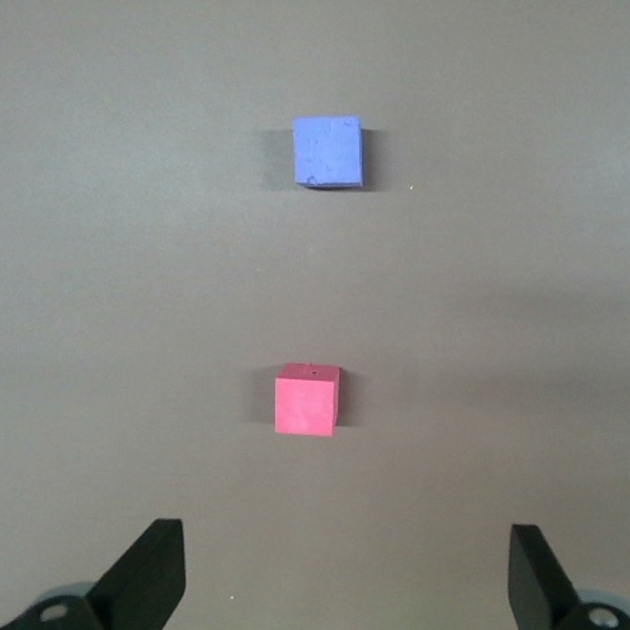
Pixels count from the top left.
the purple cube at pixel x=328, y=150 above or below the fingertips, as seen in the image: Above.
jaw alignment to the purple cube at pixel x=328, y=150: 40 millimeters left; 214 millimeters up.
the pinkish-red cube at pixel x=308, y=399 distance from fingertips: 406 millimeters.
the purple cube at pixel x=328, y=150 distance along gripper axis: 369 millimeters.
